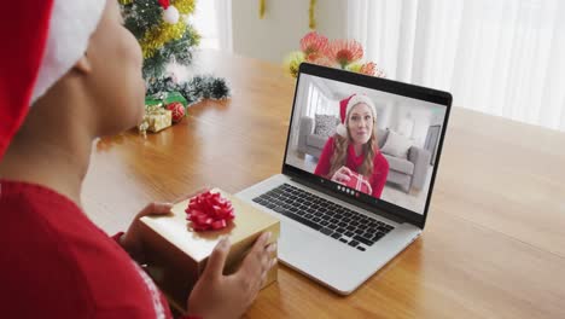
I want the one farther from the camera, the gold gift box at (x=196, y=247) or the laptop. the laptop
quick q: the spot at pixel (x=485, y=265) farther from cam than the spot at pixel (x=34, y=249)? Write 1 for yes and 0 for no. 1
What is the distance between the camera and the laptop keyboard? 1.69 m
